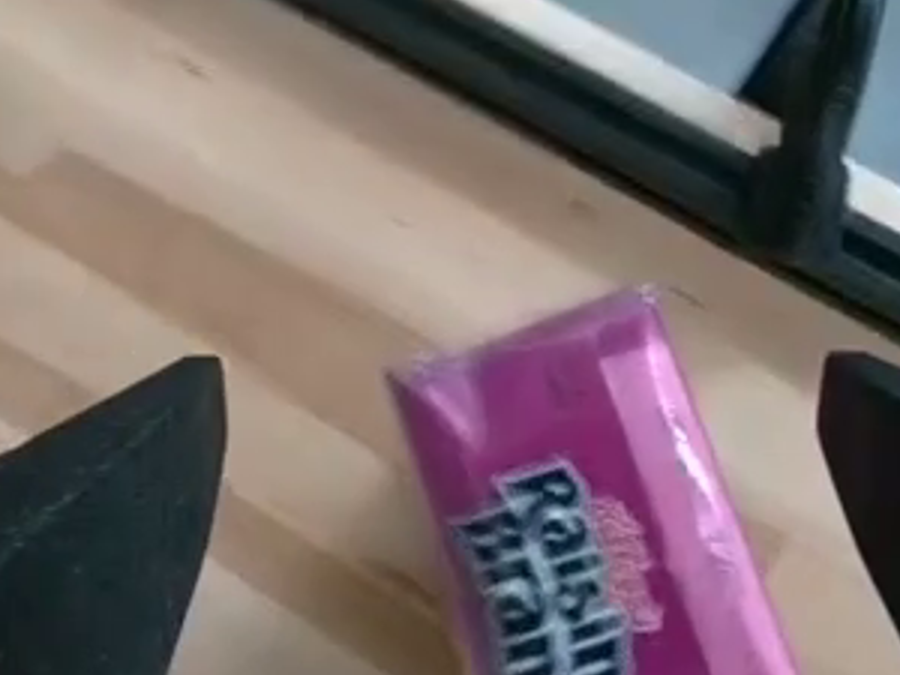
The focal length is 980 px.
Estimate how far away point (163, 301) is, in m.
0.27
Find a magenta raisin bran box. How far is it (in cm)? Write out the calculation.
Location: (634, 664)
Edges: (459, 618), (737, 523)
Apparent size = sqrt((737 - 459)^2 + (618 - 523)^2) = 294 px
Actual size ≈ 5.2 cm
Depth = focal length * actual size / apparent size = 980 * 5.2 / 294 = 17.3 cm
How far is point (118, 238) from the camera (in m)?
0.27
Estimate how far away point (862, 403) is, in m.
0.10
